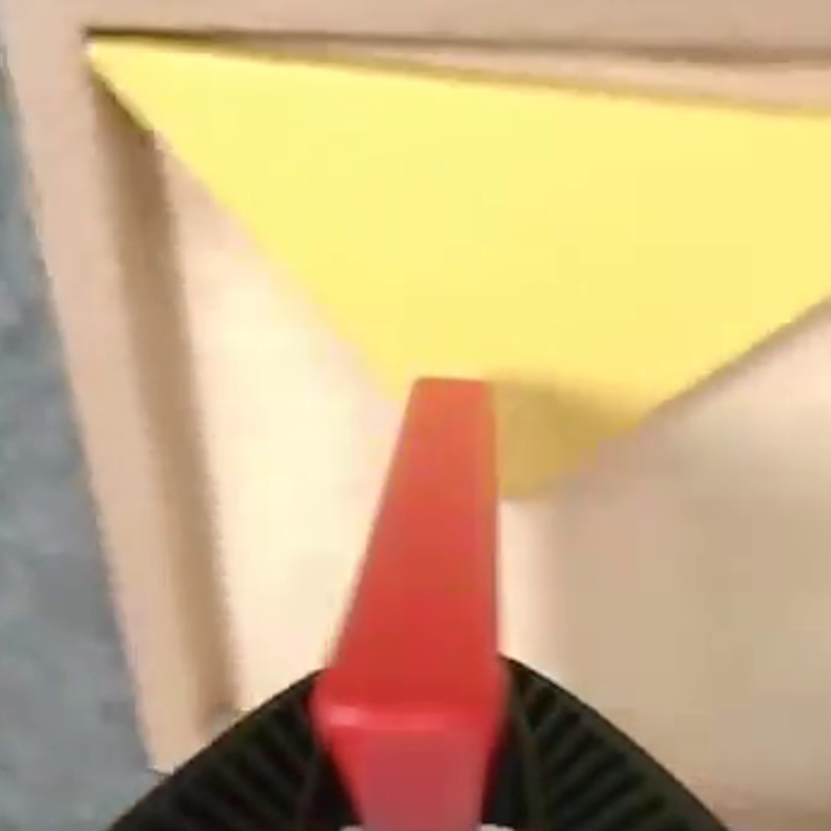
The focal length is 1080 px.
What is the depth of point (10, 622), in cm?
17.9
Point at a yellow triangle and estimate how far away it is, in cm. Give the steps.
Position in the image: (581, 249)
Opposite edges: (518, 493), (562, 88)
Span in pixels = √((562 - 518)² + (493 - 88)²) = 407 px
Actual span ≈ 4.8 cm
Distance = focal length · actual span / span in pixels = 1080 · 4.8 / 407 = 12.7 cm
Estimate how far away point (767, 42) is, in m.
0.110
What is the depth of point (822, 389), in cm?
12.6
